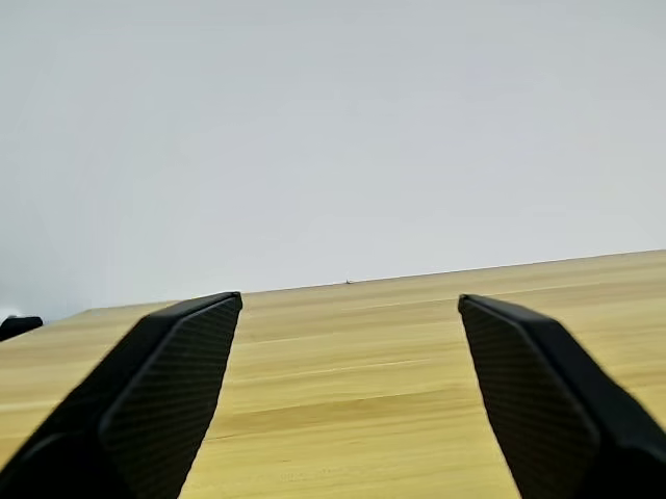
<question>What's the distance from my viewpoint to pixel (412,293)? Report lengths in millimeters. No need to be exact.</question>
<answer>Approximately 650mm.</answer>
<question>Can you tell how far pixel (412,418) is from the camera? Report lengths in millimeters. No need to be exact.</question>
<answer>Approximately 280mm.</answer>
<question>Find the distance between pixel (437,209) and the camera. Report lengths in millimeters. No need to be exact.</question>
<answer>Approximately 703mm.</answer>
<question>How far does pixel (469,167) lie from the point of view of this shot? Report lengths in millimeters. No need to be exact.</question>
<answer>Approximately 683mm.</answer>
<question>What distance is pixel (546,231) from the camera at? Report lengths in millimeters. No need to be exact.</question>
<answer>Approximately 727mm.</answer>
<question>Distance of pixel (227,272) from the lens? Report lengths in millimeters. No need to be exact.</question>
<answer>Approximately 719mm.</answer>
<question>How much distance lies between pixel (412,418) and pixel (546,231), point to point? Report lengths in millimeters. No need to be exact.</question>
<answer>Approximately 648mm.</answer>
<question>What's the distance from my viewpoint to pixel (83,284)? Report lengths in millimeters. No need to be exact.</question>
<answer>Approximately 714mm.</answer>
